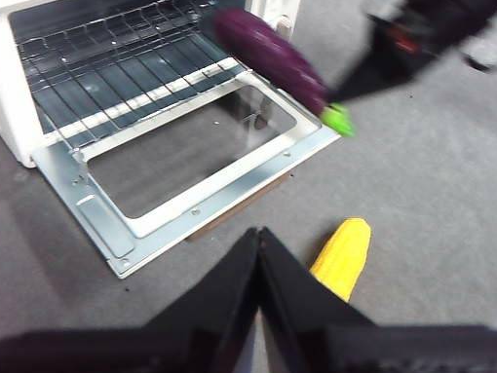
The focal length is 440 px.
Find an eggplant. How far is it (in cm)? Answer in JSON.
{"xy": [270, 61], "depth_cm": 36.7}
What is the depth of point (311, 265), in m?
0.44
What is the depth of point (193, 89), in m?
0.53
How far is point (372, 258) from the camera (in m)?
0.46
